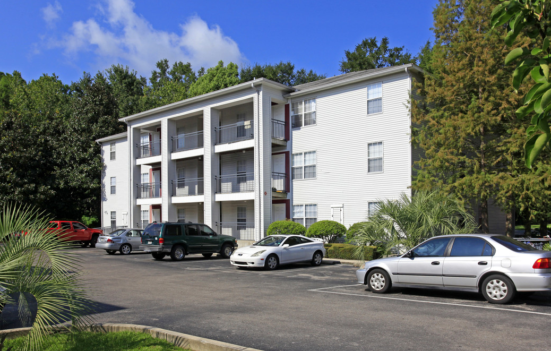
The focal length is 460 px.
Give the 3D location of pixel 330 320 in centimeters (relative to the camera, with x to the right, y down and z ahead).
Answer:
(102, 269, 857)

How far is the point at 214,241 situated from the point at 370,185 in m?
8.46

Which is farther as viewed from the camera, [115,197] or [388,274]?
[115,197]

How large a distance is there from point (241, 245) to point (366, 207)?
842cm

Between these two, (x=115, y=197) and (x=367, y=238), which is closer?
(x=367, y=238)

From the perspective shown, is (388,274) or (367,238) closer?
(388,274)

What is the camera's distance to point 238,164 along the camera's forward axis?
3103 centimetres

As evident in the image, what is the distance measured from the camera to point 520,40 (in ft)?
56.8

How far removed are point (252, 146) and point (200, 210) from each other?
904 cm

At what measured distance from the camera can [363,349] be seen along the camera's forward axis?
6679 millimetres

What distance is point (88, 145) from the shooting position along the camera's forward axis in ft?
138

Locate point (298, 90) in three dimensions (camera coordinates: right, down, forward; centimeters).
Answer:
(141, -522, 2810)

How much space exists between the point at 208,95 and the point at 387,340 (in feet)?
80.6

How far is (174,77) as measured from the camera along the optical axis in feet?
215

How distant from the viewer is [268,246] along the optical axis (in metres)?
18.3

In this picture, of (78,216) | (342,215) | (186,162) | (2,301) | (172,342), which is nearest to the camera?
(2,301)

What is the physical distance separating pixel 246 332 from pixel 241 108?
2415 cm

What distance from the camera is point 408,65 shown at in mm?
21915

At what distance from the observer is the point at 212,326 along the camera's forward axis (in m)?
8.13

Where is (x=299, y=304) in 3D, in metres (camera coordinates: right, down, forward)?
(0.54, 2.88, 10.35)

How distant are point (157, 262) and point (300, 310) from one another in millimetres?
13428

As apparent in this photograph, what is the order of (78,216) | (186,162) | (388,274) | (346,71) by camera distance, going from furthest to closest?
(346,71), (78,216), (186,162), (388,274)

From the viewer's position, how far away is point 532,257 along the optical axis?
969cm
